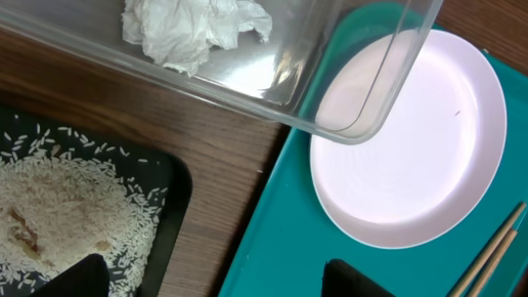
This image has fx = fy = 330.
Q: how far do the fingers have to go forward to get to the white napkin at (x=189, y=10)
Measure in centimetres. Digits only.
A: 15.5
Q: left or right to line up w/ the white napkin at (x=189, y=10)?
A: left
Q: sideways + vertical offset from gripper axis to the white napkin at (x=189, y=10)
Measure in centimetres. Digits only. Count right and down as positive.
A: [-1.6, -6.2]
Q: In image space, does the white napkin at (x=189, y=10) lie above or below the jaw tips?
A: above
